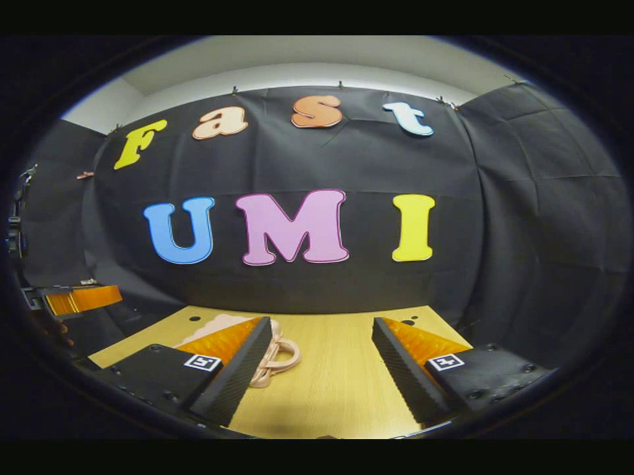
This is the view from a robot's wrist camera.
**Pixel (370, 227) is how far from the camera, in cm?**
Approximately 64.4 centimeters

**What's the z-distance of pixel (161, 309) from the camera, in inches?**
Approximately 26.7 inches

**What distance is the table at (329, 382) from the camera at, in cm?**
Approximately 32.9 centimeters

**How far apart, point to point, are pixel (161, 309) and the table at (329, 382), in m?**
Approximately 0.876 meters

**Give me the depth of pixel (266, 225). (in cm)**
Approximately 63.5 centimeters

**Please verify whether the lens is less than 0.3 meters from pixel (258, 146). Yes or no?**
No

